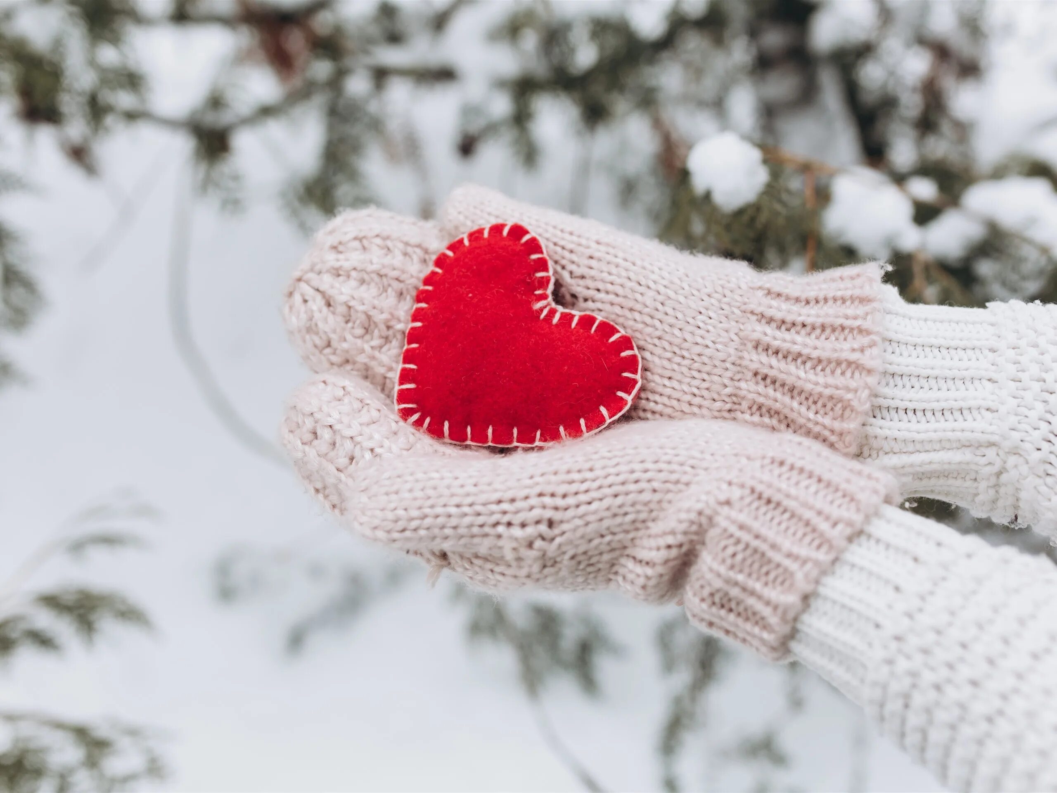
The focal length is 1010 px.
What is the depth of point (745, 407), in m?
0.463
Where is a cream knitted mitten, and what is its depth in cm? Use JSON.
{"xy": [596, 505], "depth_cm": 41.6}
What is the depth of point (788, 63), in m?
0.713
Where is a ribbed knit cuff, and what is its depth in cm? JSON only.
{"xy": [778, 542], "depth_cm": 39.8}
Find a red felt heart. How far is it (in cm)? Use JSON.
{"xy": [508, 350], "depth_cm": 46.0}
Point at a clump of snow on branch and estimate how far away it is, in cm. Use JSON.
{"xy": [871, 214], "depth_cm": 56.8}
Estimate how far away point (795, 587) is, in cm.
39.2
